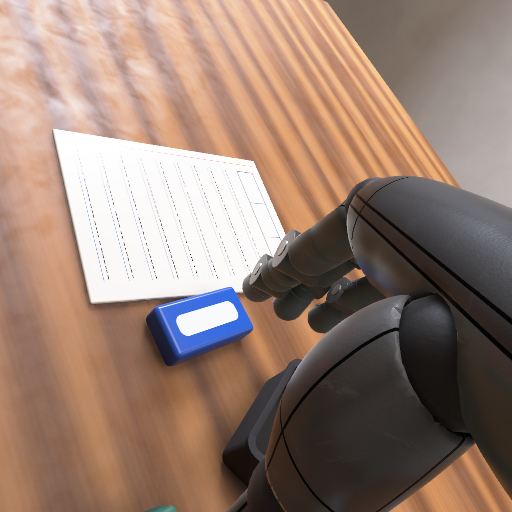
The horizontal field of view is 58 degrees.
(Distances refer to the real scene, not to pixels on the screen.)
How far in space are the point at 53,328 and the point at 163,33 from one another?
0.46m

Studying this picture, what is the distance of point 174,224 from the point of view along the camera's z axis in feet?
1.44

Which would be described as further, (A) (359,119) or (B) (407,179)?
(A) (359,119)

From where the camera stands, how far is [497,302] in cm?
7.3

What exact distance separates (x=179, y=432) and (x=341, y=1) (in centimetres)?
295.8

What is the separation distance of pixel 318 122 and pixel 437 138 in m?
1.93

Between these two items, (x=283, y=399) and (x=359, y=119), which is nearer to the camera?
(x=283, y=399)

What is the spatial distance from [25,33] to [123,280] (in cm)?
29.7

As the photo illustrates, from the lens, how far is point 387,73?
2.58m

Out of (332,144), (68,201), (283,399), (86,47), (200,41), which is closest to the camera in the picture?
(283,399)

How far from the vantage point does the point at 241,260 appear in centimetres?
46.5

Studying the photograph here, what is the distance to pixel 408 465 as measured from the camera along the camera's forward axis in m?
0.09

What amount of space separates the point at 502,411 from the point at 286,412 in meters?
0.05

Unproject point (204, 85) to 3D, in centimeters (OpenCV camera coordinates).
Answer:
(-6.9, -22.7, 61.0)

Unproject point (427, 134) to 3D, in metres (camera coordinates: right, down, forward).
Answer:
(0.920, -0.652, 2.454)

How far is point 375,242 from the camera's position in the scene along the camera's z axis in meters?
0.12

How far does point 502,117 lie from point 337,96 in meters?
1.73

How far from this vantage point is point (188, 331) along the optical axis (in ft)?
1.18

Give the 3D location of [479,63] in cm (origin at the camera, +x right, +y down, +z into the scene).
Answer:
(108.8, -93.8, 222.9)

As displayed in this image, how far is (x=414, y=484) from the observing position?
9.0 cm

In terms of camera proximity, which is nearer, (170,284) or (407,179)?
(407,179)

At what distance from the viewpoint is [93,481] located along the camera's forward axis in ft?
0.95

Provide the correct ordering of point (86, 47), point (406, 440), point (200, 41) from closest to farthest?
point (406, 440) < point (86, 47) < point (200, 41)
